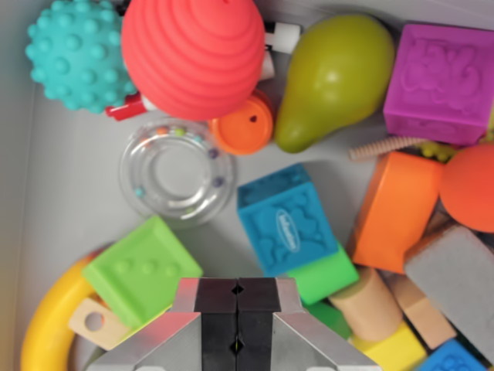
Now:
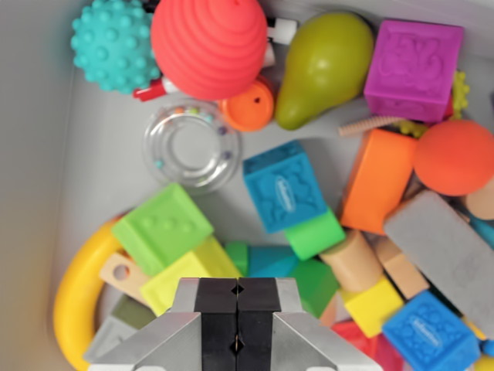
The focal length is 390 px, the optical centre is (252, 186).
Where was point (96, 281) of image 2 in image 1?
[66, 332]
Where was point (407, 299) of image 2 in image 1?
[432, 350]
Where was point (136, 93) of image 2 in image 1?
[109, 111]
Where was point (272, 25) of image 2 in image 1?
[271, 31]
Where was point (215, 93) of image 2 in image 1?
[201, 112]
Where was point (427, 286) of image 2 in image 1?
[454, 334]
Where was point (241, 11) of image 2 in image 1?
[231, 13]
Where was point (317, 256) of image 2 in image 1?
[326, 299]
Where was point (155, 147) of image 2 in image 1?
[134, 173]
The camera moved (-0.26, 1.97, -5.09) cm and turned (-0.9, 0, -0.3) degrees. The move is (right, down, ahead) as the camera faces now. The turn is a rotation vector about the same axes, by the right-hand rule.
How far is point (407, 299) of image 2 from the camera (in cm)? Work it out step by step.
Same point in image 1: (432, 350)
Lens distortion: small
Corrected for the turn = (432, 350) rotated by (0.9, 0, 0.3) degrees = (430, 344)
Parallax in y = 344 - 299 = 45 px
Pixels from centre = 344 - 186 = 158 px
Depth = (focal length × move down - pixels from centre × move ahead) / parallax = (390 × 1.97 - 158 × (-5.09)) / 45 = (768.3 - (-804.22)) / 45 = 1572.52 / 45 = 34.9 cm
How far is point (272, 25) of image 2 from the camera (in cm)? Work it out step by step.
Same point in image 1: (271, 31)
Lens distortion: small
Corrected for the turn = (271, 31) rotated by (0.9, 0, 0.3) degrees = (272, 24)
Parallax in y = 24 - 25 = -1 px, too small to triangulate
Depth ≈ 30.9 cm
